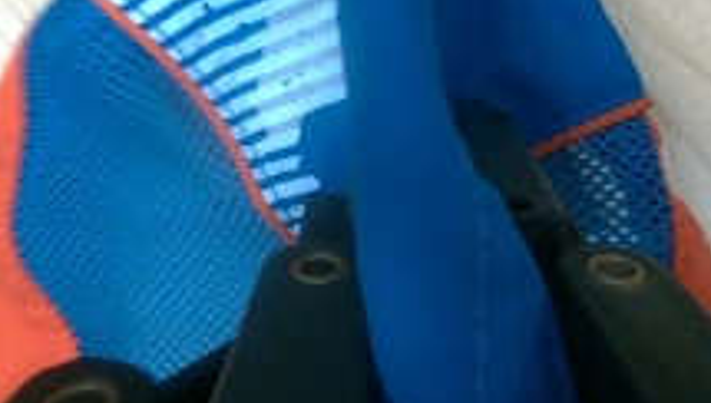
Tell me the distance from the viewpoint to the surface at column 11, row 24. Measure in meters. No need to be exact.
I'd say 0.16 m.

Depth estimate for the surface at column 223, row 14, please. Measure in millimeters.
The surface at column 223, row 14 sits about 95 mm away.

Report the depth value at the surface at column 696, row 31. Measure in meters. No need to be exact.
Looks like 0.16 m.

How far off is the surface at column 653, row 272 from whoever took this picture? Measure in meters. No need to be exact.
Maybe 0.07 m.

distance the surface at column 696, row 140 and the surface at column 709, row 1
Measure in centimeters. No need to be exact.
approx 3 cm

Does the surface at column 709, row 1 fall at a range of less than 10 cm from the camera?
no

